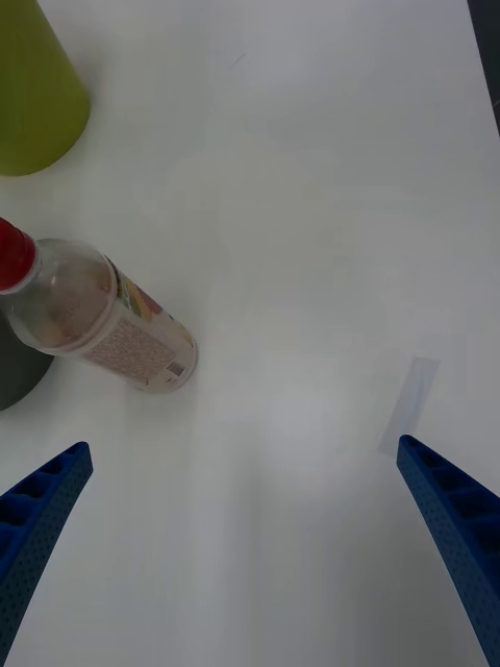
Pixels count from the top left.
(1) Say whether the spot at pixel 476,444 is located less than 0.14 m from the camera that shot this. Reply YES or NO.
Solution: NO.
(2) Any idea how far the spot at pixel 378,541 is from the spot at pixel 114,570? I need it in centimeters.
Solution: 21.0
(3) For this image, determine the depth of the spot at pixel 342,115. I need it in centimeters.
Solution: 41.1
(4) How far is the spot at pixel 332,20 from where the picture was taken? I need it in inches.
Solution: 17.7
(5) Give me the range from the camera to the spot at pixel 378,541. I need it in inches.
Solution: 11.6
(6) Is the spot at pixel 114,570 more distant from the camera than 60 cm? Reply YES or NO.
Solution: NO.
